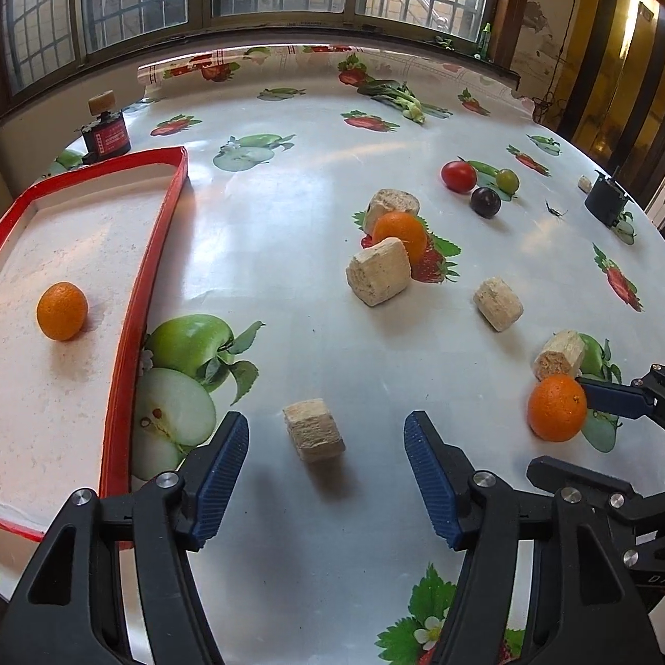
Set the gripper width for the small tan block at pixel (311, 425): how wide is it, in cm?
2 centimetres

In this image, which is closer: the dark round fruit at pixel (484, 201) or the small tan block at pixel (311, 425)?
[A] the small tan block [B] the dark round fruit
[A]

